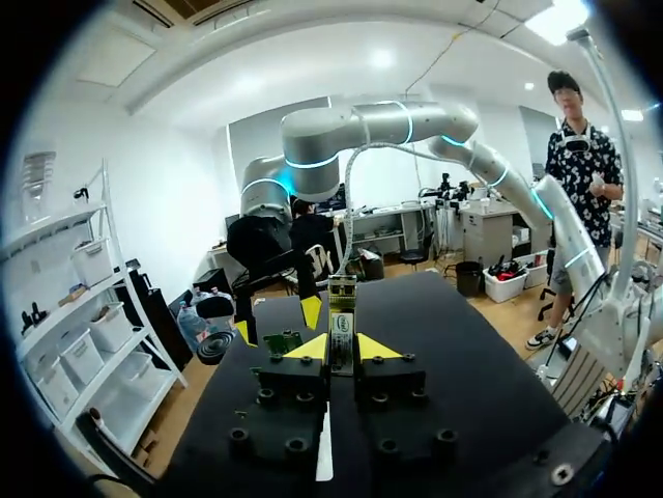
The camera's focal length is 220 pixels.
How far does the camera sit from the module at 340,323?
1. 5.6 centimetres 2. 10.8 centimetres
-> 2. 10.8 centimetres
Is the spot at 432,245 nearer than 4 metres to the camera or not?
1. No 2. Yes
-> 2. Yes
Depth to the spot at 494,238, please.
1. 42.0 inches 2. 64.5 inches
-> 2. 64.5 inches
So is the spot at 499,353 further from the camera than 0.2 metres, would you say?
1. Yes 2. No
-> 1. Yes
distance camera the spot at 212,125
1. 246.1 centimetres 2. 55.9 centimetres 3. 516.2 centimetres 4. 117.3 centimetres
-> 1. 246.1 centimetres
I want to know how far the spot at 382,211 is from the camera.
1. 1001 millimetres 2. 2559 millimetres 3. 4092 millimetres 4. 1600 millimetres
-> 2. 2559 millimetres
